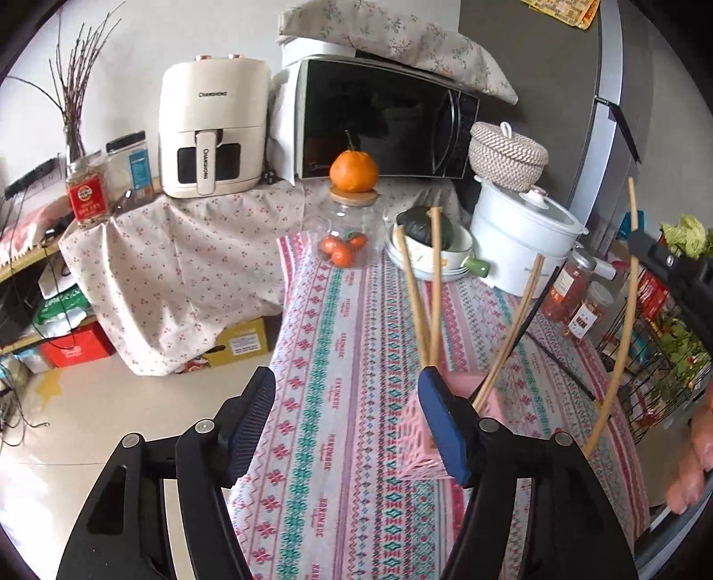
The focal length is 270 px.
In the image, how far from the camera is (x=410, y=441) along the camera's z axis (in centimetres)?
21.6

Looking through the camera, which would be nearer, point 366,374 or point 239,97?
point 366,374

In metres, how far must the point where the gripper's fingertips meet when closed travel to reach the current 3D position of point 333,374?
0.201

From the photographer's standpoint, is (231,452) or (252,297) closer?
(231,452)

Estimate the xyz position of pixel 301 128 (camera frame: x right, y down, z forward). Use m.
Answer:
(-0.085, -0.314, 0.422)

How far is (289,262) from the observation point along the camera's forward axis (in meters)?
0.593

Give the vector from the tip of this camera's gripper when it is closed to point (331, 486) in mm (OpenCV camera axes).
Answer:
(-16, 145, 91)

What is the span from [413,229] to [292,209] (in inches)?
10.84

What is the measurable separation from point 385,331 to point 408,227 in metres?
0.190

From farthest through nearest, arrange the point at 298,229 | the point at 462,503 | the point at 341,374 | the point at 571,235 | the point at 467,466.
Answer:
the point at 298,229 → the point at 571,235 → the point at 341,374 → the point at 462,503 → the point at 467,466

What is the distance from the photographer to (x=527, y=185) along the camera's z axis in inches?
16.74

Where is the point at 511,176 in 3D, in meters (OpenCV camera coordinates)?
(0.311, -0.239, 0.415)

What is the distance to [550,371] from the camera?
1.141 feet

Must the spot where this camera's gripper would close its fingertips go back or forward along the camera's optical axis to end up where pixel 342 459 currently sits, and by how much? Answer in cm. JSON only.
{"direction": "forward", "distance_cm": 11.5}

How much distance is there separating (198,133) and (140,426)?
67.2cm

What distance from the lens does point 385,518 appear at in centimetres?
19.9

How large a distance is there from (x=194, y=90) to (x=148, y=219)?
0.267 m

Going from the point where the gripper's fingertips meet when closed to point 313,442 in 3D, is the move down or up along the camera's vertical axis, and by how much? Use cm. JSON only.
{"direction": "down", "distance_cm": 11.1}

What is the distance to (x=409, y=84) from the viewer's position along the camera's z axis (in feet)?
1.412

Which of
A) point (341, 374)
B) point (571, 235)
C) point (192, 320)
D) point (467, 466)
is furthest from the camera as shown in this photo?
point (192, 320)

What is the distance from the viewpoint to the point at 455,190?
751 mm

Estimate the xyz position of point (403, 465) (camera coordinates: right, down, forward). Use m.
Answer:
(0.051, 0.153, 0.220)

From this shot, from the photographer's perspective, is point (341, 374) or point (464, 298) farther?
point (464, 298)

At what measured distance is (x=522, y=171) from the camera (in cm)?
39.7

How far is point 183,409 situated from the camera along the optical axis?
1.792 ft

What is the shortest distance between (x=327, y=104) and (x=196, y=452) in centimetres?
53.2

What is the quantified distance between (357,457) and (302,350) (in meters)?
0.154
